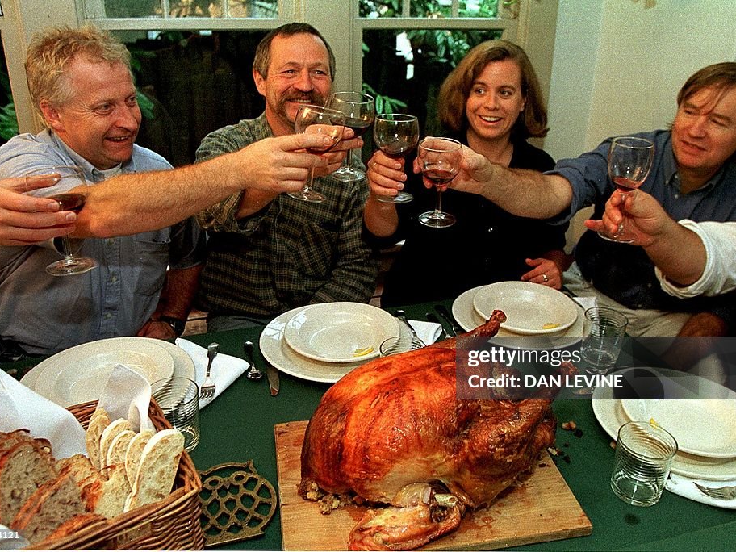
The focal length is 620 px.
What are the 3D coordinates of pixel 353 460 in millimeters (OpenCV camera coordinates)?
(-24, 309, 1043)

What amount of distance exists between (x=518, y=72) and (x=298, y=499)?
6.13 feet

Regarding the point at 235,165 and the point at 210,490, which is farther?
the point at 235,165

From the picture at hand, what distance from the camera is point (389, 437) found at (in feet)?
3.39

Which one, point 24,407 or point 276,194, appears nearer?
point 24,407

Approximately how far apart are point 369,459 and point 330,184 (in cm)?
142

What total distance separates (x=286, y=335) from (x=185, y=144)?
186 centimetres

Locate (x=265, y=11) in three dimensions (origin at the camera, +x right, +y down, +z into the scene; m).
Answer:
(-0.46, -1.19, 2.80)

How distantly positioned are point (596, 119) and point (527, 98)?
97cm

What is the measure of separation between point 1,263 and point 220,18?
144cm

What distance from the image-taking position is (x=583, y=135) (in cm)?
331

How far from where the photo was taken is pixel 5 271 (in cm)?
195

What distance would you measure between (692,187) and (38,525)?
2259mm

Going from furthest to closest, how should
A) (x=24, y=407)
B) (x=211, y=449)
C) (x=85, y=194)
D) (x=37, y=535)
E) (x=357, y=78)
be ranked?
(x=357, y=78) → (x=85, y=194) → (x=211, y=449) → (x=24, y=407) → (x=37, y=535)

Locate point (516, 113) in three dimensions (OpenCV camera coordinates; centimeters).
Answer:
(58, -63, 240)

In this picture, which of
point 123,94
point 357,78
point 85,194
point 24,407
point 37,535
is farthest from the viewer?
point 357,78

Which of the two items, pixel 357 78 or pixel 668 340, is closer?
pixel 668 340

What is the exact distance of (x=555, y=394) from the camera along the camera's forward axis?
1.10m

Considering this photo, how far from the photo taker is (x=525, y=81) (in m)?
2.41

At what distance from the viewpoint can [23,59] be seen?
250 centimetres

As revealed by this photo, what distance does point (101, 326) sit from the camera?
81.3 inches

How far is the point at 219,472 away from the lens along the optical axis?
1185 millimetres

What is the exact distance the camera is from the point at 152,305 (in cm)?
218
